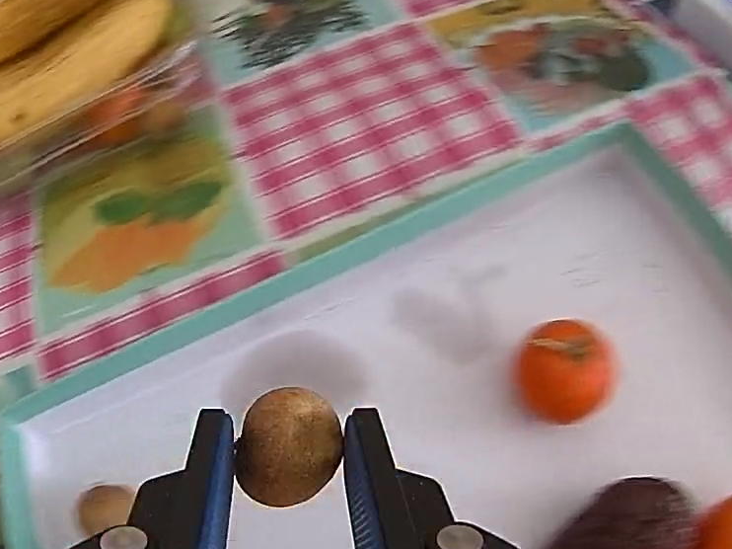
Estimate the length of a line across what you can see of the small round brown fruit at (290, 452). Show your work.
True size ≈ 2.6 cm
Edge pixels: (290, 386), (290, 507)
Size in pixels = 507 - 386 = 121 px
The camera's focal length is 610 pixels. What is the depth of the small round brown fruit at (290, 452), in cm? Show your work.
Distance = focal length · true size / size in pixels = 610 · 2.6 / 121 = 13.1 cm
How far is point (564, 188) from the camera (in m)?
0.238
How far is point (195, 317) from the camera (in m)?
0.224
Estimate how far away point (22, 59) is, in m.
0.307
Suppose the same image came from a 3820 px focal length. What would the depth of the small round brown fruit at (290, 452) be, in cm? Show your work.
Distance = focal length · true size / size in pixels = 3820 · 2.6 / 121 = 82.1 cm
